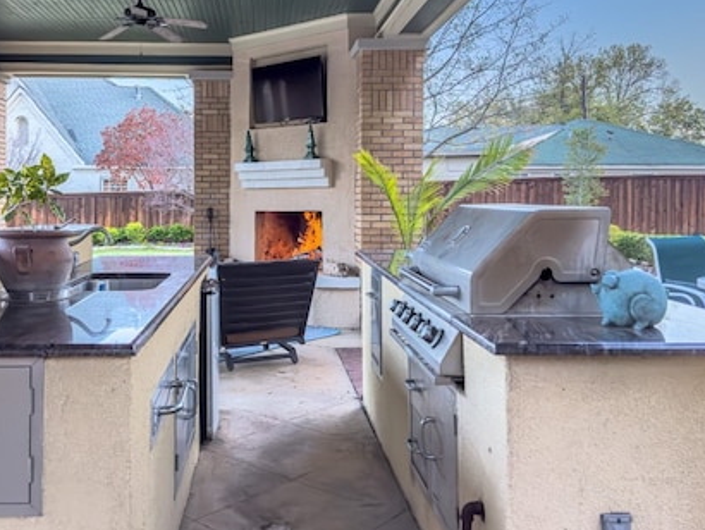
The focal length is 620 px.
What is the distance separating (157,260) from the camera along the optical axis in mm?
3048

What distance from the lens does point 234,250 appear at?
6664 mm

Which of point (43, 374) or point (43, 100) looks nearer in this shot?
point (43, 374)

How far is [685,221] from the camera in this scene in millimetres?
9179

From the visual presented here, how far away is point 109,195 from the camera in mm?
11029

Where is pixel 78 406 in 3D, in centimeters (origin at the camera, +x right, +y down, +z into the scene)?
(-60, 31, 132)

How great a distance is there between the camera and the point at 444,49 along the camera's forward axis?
30.5ft

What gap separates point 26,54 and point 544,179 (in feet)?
22.5

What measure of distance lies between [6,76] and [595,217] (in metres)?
6.93

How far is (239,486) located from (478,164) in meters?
2.78

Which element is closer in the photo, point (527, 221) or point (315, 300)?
point (527, 221)

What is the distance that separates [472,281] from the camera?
1.71 m

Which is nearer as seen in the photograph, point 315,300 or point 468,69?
point 315,300

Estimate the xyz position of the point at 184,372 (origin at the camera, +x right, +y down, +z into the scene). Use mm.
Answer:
(-652, 416, 2368)

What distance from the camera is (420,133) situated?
565 cm

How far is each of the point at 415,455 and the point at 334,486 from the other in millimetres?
565

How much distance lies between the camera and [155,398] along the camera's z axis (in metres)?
1.71

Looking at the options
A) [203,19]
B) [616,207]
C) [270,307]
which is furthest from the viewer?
[616,207]

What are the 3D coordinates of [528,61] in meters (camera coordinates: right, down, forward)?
(2.64, -3.09, 9.55)

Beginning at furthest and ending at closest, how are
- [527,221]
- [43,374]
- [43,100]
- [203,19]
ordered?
[43,100] > [203,19] > [527,221] > [43,374]

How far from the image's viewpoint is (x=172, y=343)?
80.0 inches

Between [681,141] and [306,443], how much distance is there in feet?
33.5

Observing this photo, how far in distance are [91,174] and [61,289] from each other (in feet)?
47.7
